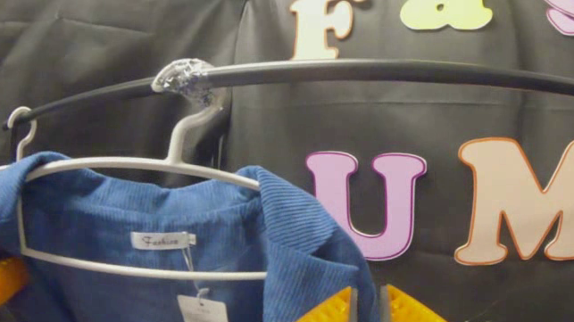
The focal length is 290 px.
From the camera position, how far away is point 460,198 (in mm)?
503

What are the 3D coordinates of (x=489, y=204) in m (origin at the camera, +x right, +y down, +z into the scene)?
(0.398, 0.100, 0.453)

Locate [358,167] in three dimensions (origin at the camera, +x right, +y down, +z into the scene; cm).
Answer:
(17.1, 1.7, 66.5)

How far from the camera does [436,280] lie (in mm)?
523

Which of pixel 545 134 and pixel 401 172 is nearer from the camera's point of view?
pixel 545 134

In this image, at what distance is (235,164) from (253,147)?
10.3 cm

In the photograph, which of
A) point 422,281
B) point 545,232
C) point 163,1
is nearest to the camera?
point 545,232

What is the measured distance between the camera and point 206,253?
0.208 m

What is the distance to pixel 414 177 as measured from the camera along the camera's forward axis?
1.869 feet

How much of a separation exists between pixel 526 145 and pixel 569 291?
40.3 cm

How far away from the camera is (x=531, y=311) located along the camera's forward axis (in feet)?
1.194

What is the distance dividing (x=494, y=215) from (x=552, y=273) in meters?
0.219

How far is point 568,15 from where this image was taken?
1.073 feet

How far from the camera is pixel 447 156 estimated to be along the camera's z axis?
525 mm

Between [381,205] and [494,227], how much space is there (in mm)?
267

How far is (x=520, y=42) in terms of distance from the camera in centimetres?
41.9

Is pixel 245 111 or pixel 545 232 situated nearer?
pixel 545 232

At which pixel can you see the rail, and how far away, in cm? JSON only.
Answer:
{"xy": [417, 73], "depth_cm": 18.0}
